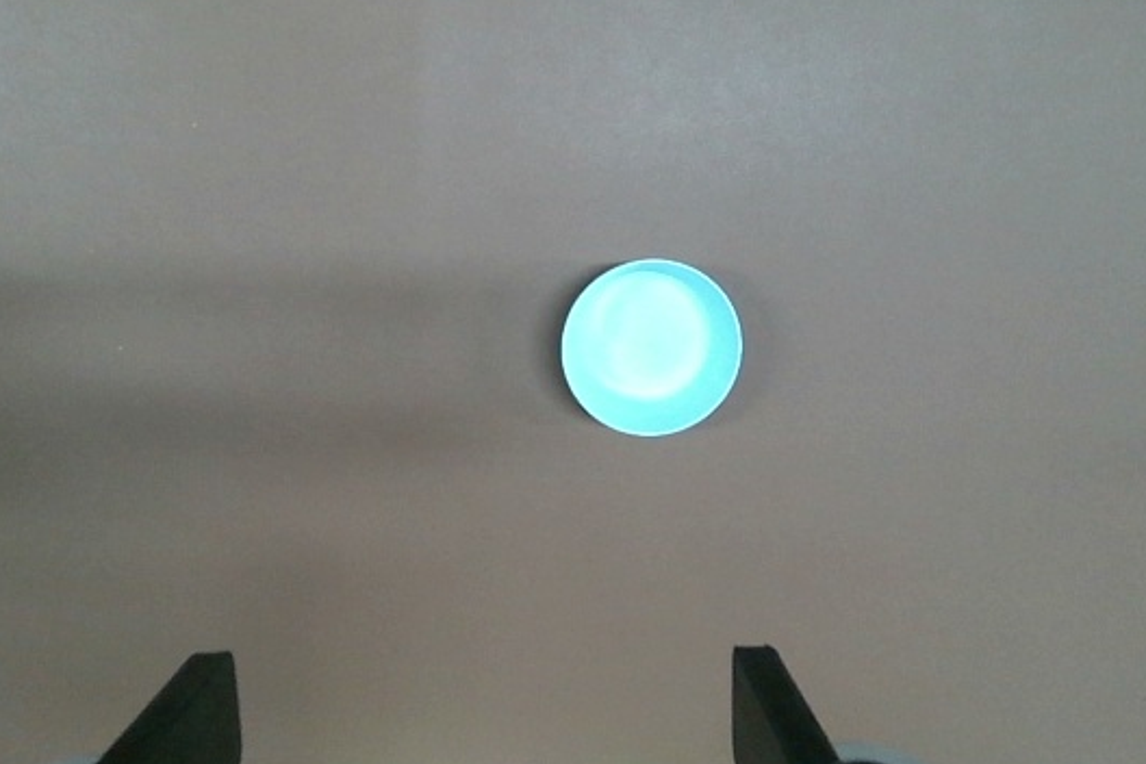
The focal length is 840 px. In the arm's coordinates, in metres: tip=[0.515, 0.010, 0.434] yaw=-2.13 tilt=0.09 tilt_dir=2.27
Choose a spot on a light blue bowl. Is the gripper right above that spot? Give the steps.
Light blue bowl: at (654, 337)
Going straight down, the gripper lands at: (537, 315)
Error right in the picture ≈ 0.082 m
Error up in the picture ≈ -0.016 m
Picture right, in the arm's axes = (cos(yaw), sin(yaw)) = (cos(-2.13), sin(-2.13)) = (-0.531, -0.848)
Picture up, in the arm's axes = (-sin(yaw), cos(yaw)) = (0.848, -0.531)
Move = error right * picture right + error up * picture up = 0.082 * (-0.531, -0.848) + (-0.016) * (0.848, -0.531) = (-0.057, -0.061) m
Target = tip + move = (0.515, 0.010) + (-0.057, -0.061) = (0.458, -0.051) m
Distance to move = sqrt((-0.057)^2 + (-0.061)^2) = 0.083 m
Lined up (within 0.02 m)? 0.083 >= 0.02, so no
